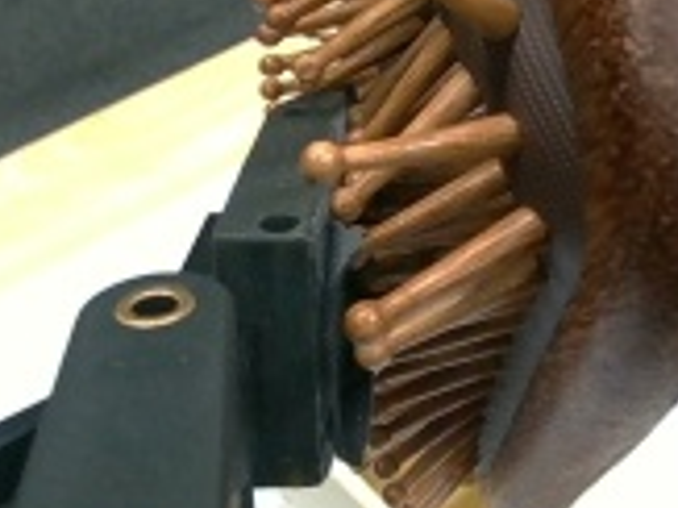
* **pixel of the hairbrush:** (x=601, y=93)
